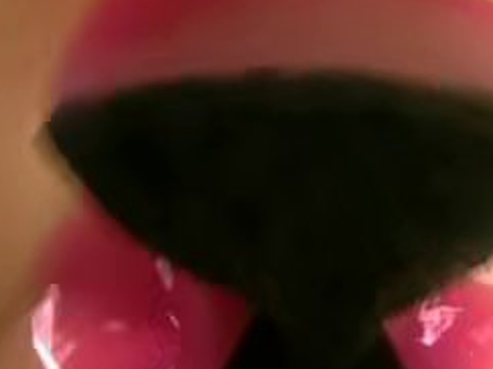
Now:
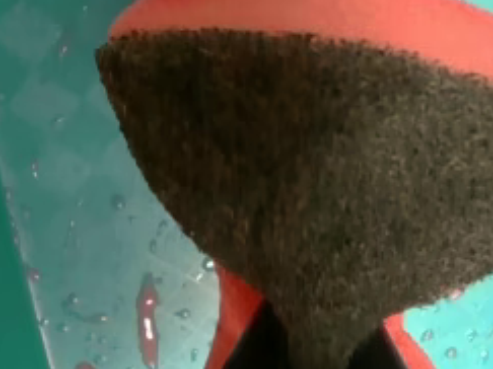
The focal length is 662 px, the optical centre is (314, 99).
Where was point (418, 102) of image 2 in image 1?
moved
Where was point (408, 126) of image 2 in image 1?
moved
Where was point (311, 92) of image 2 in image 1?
moved
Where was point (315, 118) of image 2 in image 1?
moved
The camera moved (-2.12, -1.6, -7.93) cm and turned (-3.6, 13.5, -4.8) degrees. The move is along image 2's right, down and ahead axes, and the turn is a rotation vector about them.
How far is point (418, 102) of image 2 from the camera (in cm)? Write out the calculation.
Same point in image 1: it moved, so can't triangulate
Depth ≈ 6.9 cm
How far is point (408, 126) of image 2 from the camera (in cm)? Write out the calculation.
Same point in image 1: it moved, so can't triangulate
Depth ≈ 7.0 cm
